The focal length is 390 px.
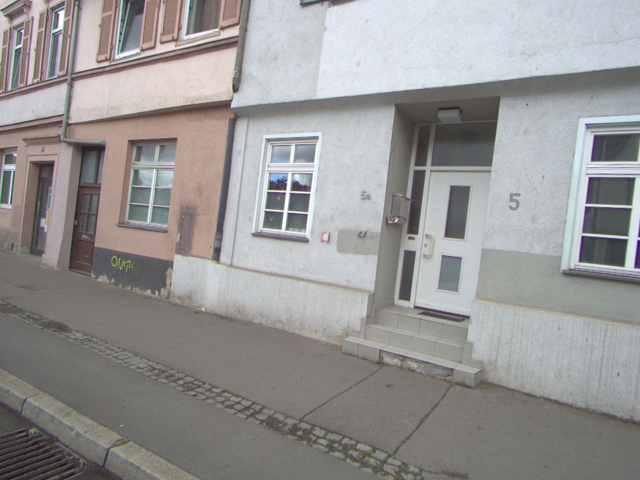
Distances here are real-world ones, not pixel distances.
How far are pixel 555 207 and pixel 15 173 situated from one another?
1357 centimetres

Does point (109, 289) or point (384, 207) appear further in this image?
point (109, 289)

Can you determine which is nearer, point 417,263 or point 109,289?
point 417,263

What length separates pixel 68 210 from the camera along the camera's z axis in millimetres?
9738

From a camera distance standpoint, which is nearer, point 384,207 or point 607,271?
point 607,271

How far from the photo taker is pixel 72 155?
9.69 m

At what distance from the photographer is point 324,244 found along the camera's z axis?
20.1ft

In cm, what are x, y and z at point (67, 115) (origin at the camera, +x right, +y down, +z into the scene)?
(-628, -298, 974)

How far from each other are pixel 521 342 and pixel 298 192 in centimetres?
382

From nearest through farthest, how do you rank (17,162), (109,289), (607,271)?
(607,271) → (109,289) → (17,162)

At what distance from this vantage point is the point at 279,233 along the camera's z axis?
6.71 meters

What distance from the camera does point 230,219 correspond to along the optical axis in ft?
23.4

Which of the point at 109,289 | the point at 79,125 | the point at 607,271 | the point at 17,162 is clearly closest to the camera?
the point at 607,271

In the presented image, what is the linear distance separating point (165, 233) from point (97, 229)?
238cm

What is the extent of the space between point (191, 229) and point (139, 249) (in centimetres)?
157

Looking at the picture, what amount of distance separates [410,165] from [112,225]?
661 cm

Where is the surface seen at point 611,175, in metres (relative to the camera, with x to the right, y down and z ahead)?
(3.22, -0.68, 4.45)

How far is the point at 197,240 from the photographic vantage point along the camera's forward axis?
741cm

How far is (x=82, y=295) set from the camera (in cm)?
726

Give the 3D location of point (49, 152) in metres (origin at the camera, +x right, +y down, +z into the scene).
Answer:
(-7.14, -2.22, 10.32)

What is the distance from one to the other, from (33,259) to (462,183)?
35.8 ft

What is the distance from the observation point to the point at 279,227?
267 inches

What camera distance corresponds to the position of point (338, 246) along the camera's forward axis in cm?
596
